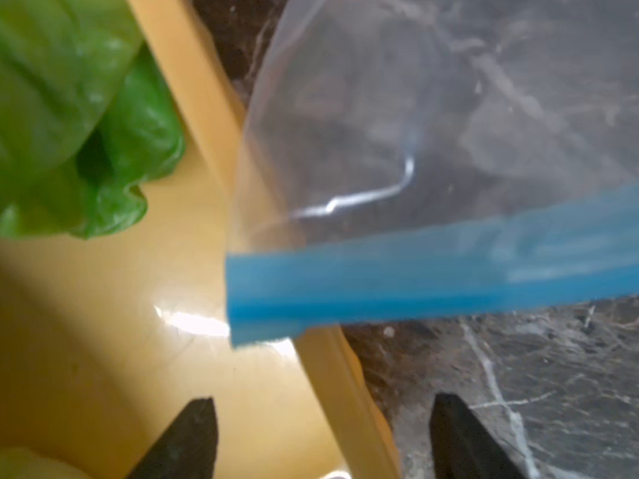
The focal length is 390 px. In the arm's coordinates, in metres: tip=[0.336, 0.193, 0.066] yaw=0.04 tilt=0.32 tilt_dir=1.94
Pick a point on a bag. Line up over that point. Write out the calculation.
Bag: pixel (564, 104)
Where the gripper would land: (338, 321)
Offset right in the image ≈ 0.073 m
Offset up in the image ≈ 0.073 m
Image right, in the arm's axes = (cos(yaw), sin(yaw)) = (cos(0.04), sin(0.04)) = (0.999, 0.040)
Image up, in the arm's axes = (-sin(yaw), cos(yaw)) = (-0.040, 0.999)
Move = offset right × image right + offset up × image up = 0.073 × (0.999, 0.040) + 0.073 × (-0.040, 0.999) = (0.070, 0.076) m
Target = tip + move = (0.336, 0.193) + (0.070, 0.076) = (0.406, 0.269) m
Length of the move = √(0.070² + 0.076²) = 0.103 m
Lined up to begin with (within 0.02 m)? 0.103 ≥ 0.02, so no
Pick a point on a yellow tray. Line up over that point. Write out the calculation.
Yellow tray: pixel (52, 345)
Where the gripper would land: (338, 321)
Offset right in the image ≈ -0.112 m
Offset up in the image ≈ -0.015 m
Image right, in the arm's axes = (cos(yaw), sin(yaw)) = (cos(0.04), sin(0.04)) = (0.999, 0.040)
Image up, in the arm's axes = (-sin(yaw), cos(yaw)) = (-0.040, 0.999)
Move = offset right × image right + offset up × image up = -0.112 × (0.999, 0.040) + (-0.015) × (-0.040, 0.999) = (-0.111, -0.019) m
Target = tip + move = (0.336, 0.193) + (-0.111, -0.019) = (0.225, 0.174) m
Length of the move = √((-0.111)² + (-0.019)²) = 0.113 m
Lined up to begin with (within 0.02 m)? 0.113 ≥ 0.02, so no
